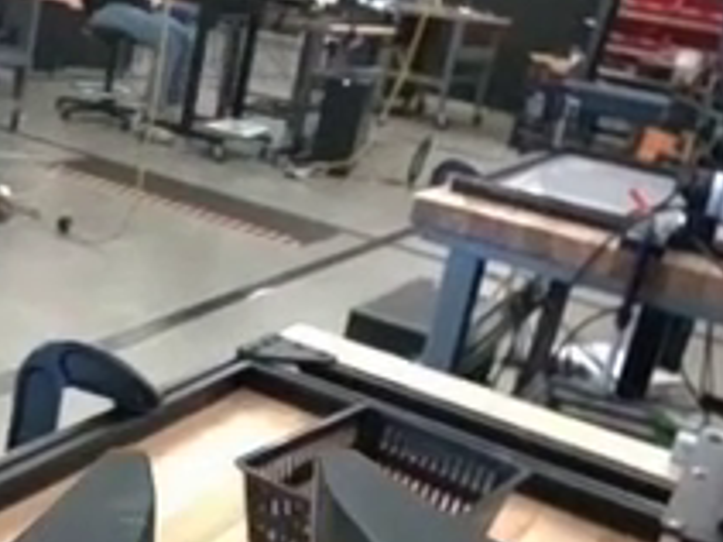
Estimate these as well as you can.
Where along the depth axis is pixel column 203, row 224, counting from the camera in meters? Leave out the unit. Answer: 5.02
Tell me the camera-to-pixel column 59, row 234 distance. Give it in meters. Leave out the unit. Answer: 4.40
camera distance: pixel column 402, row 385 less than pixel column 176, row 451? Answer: nope
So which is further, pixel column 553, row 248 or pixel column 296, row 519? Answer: pixel column 553, row 248
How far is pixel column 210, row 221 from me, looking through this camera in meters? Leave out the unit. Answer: 5.09
